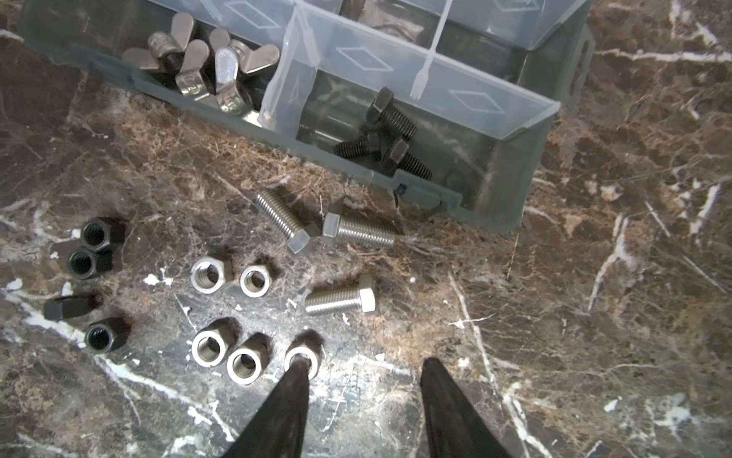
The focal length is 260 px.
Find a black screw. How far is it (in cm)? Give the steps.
Pixel: (382, 112)
Edges: (372, 103), (415, 130)
Size in the image = sqrt((415 - 372)**2 + (130 - 103)**2) = 51 px
True size ~ 3.3 cm
Depth = focal length * true size / size in the image = 260 * 3.3 / 51 = 16.8 cm
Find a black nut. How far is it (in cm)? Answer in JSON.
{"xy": [108, 333], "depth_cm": 17.9}
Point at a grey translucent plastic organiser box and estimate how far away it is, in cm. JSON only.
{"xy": [530, 40], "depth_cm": 18.0}
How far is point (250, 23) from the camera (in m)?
0.165
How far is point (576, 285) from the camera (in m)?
0.191
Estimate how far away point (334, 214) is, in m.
0.167
